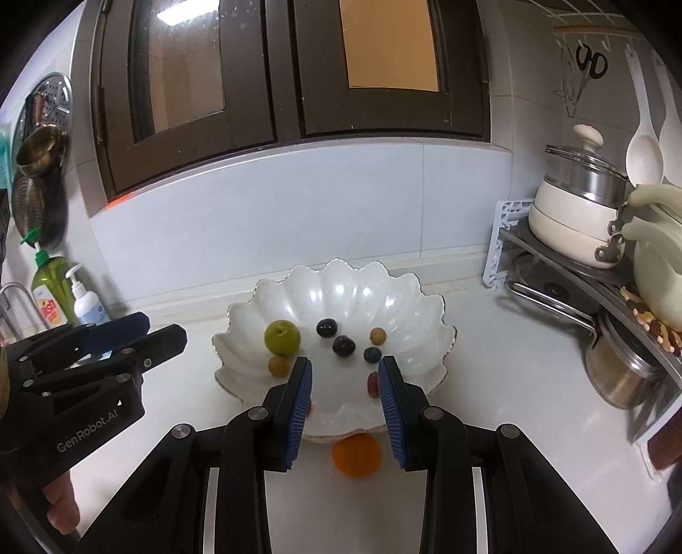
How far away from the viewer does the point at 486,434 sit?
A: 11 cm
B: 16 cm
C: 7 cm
C

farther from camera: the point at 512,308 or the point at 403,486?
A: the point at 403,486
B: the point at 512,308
B

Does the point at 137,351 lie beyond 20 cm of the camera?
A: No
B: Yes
A

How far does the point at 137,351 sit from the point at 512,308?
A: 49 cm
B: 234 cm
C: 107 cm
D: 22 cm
A

